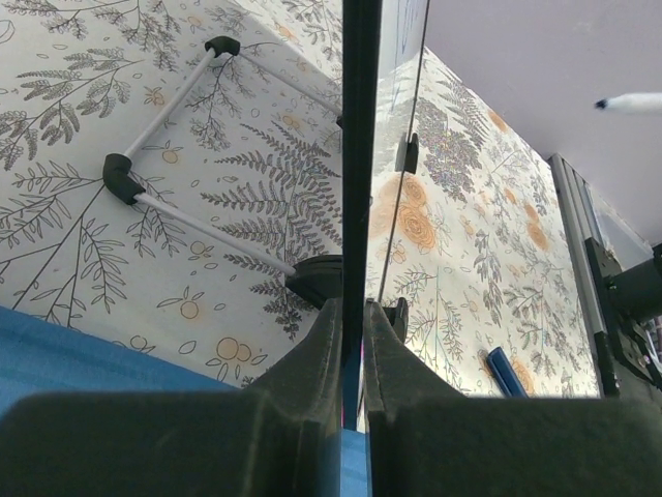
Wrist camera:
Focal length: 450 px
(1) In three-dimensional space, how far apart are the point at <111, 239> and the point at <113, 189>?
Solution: ~2.7 cm
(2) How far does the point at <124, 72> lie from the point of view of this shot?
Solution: ~26.4 cm
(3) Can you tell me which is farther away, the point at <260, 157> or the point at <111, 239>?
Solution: the point at <260, 157>
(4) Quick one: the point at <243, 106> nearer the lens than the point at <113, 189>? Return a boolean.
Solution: false
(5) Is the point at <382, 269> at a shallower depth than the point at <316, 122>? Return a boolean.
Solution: true
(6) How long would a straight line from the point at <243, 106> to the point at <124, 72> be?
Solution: ~7.7 cm
